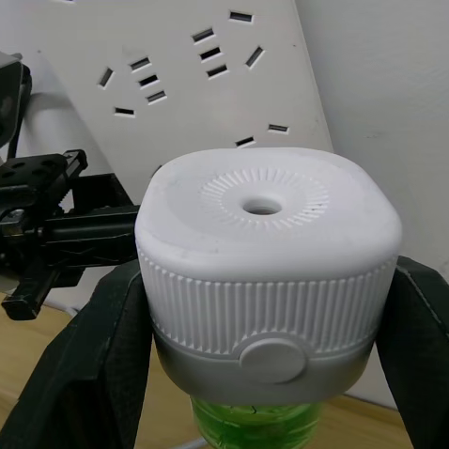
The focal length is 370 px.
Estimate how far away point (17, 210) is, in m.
0.142
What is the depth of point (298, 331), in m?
0.070
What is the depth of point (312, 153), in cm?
10.3
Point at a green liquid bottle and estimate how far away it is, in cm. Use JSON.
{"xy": [255, 426], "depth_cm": 8.8}
